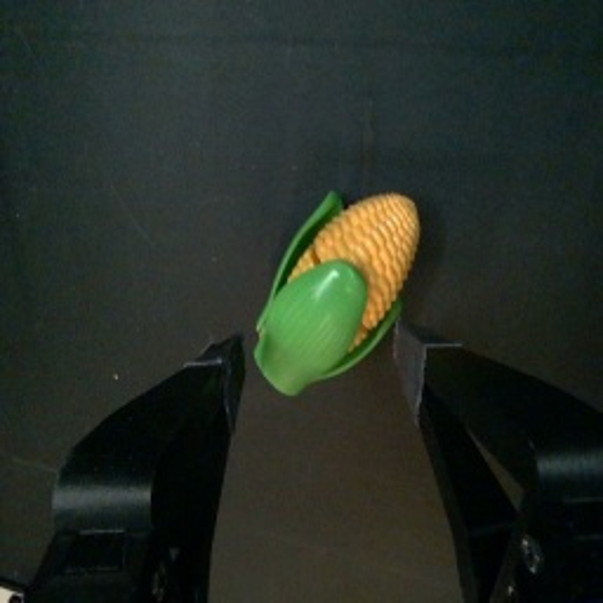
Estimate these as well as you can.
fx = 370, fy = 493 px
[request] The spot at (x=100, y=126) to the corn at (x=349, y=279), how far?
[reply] Roughly 5.9 inches in a straight line.
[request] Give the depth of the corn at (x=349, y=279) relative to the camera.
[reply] About 5.2 inches from the camera.
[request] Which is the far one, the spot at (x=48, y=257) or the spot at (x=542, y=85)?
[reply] Farther: the spot at (x=48, y=257)
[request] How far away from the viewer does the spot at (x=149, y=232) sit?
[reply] 7.8 inches.
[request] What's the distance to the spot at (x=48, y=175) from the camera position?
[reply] I'd estimate 8.2 inches.
